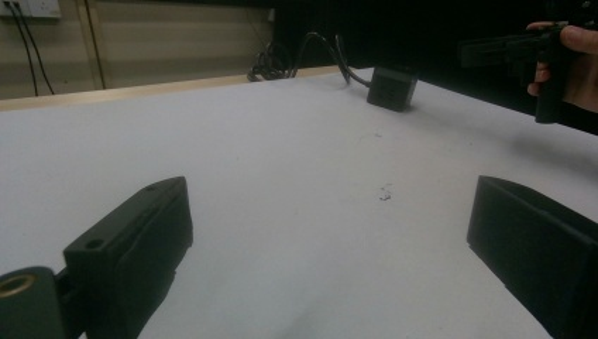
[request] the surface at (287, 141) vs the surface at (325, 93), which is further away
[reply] The surface at (325, 93)
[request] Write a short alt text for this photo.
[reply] A robot gripper's view across a mostly bare, pale tabletop with a hand at the right edge.
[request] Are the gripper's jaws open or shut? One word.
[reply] Open
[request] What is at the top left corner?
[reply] It is a white wall socket with dark cables hanging from it.
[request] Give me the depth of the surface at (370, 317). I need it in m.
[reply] Approximately 0.168 m
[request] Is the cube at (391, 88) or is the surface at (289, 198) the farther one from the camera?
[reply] The cube at (391, 88)
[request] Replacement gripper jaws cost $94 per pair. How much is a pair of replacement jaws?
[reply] $94 per pair
